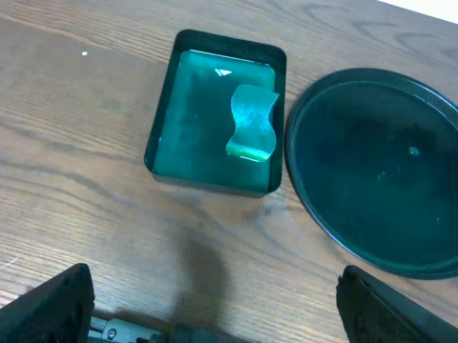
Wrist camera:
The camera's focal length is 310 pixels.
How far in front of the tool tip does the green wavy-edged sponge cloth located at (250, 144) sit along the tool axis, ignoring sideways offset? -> About 34.8cm.
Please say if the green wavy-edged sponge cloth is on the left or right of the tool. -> Right.
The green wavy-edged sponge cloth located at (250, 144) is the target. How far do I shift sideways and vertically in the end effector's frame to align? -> Right by 4.9cm / down by 8.9cm.
